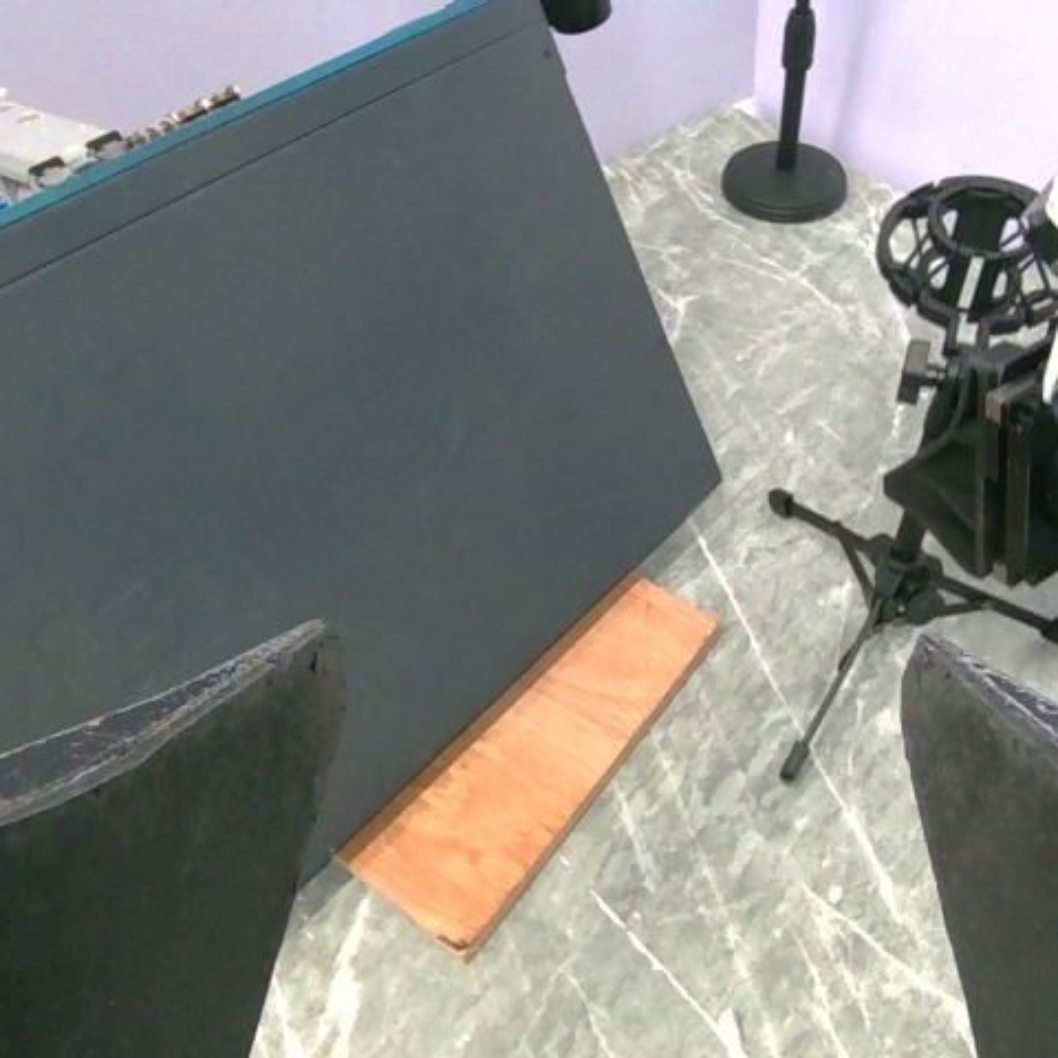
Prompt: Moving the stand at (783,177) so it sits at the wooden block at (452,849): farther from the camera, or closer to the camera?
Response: closer

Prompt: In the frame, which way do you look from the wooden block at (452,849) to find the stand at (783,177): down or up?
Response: up

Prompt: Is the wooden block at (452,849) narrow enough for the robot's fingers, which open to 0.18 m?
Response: yes

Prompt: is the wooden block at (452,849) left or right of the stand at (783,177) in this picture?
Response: left

